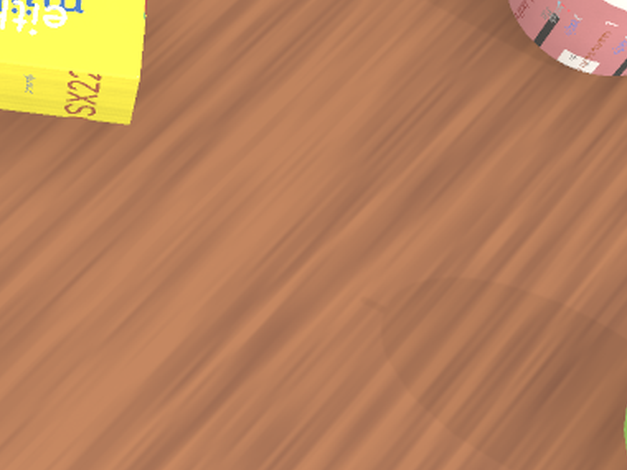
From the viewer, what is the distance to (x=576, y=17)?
0.54 meters

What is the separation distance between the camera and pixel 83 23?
495 millimetres

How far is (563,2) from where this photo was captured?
54.0 cm

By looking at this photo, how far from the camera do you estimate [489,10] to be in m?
0.58

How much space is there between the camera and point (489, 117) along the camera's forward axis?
0.56m

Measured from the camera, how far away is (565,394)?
0.52m

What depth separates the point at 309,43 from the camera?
554 mm
